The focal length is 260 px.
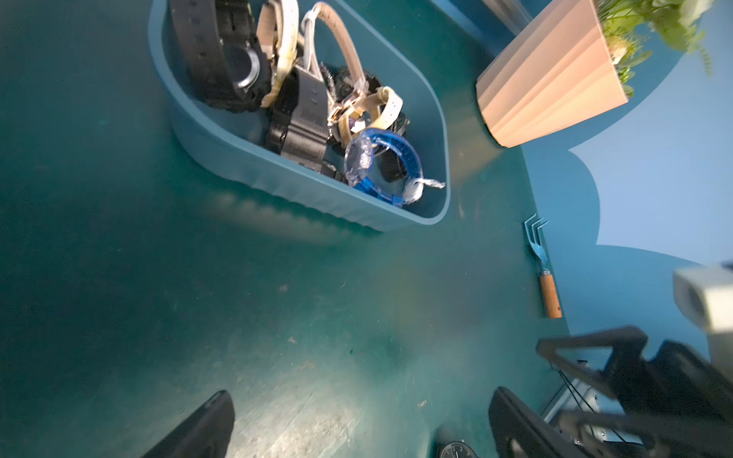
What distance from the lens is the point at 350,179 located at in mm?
225

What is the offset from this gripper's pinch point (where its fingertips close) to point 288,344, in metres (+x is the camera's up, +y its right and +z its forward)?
(-0.023, -0.057, 0.102)

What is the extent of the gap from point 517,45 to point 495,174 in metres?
0.197

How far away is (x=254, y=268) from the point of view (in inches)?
7.59

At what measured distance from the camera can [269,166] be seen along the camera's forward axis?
15.9 centimetres

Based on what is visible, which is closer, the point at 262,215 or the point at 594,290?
the point at 262,215

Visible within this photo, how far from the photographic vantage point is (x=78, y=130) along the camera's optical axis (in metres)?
0.149

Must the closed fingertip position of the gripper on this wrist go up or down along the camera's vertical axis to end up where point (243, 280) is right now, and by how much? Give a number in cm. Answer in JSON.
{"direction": "up", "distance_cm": 2.5}

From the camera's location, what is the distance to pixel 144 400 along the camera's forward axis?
14.4cm

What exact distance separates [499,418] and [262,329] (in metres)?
0.158

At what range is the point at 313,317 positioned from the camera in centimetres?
21.4

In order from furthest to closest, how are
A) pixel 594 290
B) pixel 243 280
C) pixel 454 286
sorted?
pixel 594 290 > pixel 454 286 > pixel 243 280

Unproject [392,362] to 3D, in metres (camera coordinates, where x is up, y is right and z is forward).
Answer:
(-0.111, 0.029, 0.254)

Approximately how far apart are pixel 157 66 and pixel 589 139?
74.2cm

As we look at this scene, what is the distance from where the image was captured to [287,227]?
21.5 cm

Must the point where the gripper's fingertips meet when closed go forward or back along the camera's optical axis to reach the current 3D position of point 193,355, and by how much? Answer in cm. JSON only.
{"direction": "forward", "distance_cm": 6.6}

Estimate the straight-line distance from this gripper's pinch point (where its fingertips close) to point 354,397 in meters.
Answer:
0.148

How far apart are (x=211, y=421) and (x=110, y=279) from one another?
0.124 metres

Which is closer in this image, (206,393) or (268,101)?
(206,393)

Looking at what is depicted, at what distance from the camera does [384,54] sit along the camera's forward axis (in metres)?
0.246

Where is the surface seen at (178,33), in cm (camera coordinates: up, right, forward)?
(10.6, -9.9, 13.8)

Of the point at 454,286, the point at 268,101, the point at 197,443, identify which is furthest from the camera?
the point at 454,286

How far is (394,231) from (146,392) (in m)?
0.234

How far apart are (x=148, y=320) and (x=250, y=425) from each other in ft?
0.299

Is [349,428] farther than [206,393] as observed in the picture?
Yes

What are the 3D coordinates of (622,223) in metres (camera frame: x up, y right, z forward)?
(0.039, 0.534, 0.524)

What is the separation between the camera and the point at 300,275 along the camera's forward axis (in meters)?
0.213
